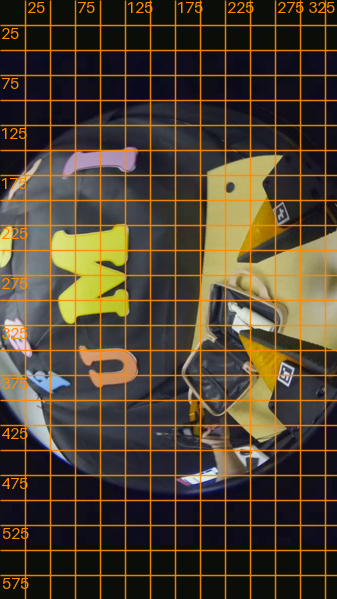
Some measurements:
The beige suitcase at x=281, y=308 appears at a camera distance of 36.0cm.
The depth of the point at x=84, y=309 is 61.9cm.
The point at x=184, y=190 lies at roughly 59.4cm from the camera.
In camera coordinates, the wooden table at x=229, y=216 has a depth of 56.2cm.
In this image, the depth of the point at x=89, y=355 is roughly 71.8cm.
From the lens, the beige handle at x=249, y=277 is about 52.3cm away.
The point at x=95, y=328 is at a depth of 68.0cm.
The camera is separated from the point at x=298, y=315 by 34.3cm.
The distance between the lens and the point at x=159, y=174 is 51.3cm.
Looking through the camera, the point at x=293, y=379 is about 5.4cm away.
